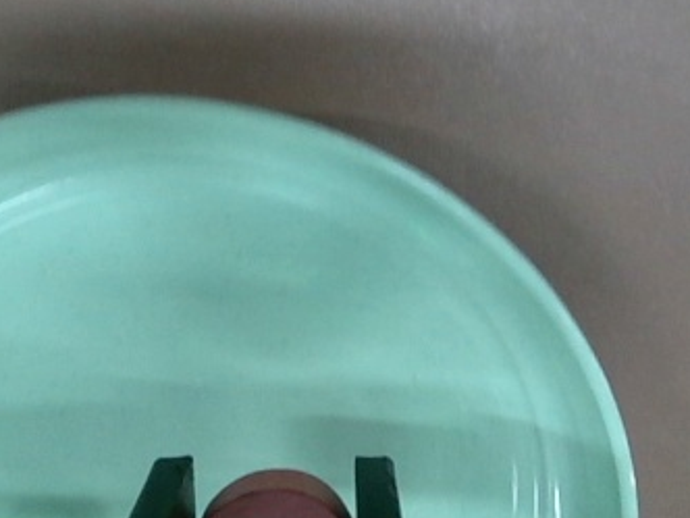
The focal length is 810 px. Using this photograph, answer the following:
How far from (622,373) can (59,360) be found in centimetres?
12.8

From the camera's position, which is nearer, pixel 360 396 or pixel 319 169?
pixel 319 169

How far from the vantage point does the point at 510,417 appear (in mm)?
184

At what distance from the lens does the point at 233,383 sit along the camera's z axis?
0.603 feet

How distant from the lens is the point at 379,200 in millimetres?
163

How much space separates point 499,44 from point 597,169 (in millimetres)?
35

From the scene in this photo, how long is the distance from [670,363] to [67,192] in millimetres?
140

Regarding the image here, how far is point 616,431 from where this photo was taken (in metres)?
0.17

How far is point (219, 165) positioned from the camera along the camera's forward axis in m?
0.16

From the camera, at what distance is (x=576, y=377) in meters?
0.17

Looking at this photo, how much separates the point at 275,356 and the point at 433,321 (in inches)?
1.42

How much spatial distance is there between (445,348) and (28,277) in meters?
0.09

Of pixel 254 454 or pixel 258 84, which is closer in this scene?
pixel 258 84

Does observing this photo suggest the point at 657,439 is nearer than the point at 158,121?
No

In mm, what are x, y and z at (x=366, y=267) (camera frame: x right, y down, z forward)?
(5, 2, 174)

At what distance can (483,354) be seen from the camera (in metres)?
0.18

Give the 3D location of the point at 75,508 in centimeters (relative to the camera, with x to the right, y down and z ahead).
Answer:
(-6.4, 5.9, 19.2)

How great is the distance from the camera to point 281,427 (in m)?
0.19

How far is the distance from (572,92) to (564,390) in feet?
0.21

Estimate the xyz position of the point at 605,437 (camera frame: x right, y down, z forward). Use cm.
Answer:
(5.3, 3.6, 16.8)

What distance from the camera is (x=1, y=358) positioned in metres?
0.18
